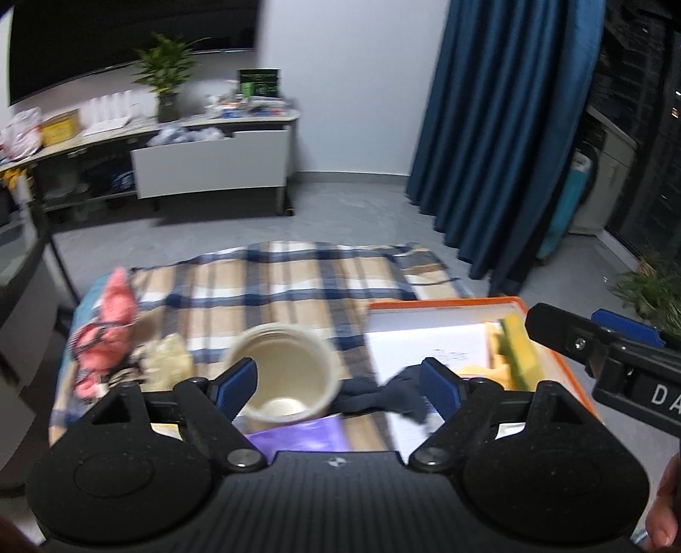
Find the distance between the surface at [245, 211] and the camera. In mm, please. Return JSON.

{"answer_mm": 1371}

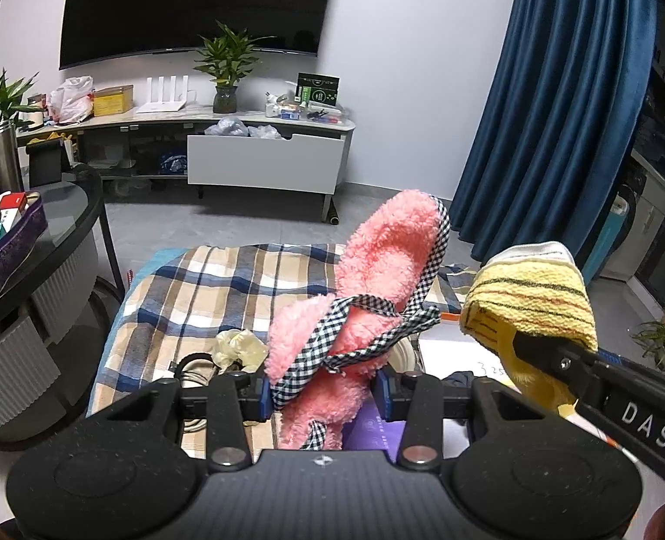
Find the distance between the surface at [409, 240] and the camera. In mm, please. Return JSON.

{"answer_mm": 154}

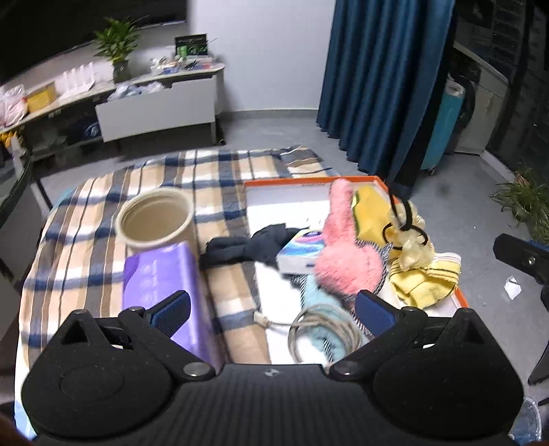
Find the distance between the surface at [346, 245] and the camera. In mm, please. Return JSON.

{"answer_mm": 234}

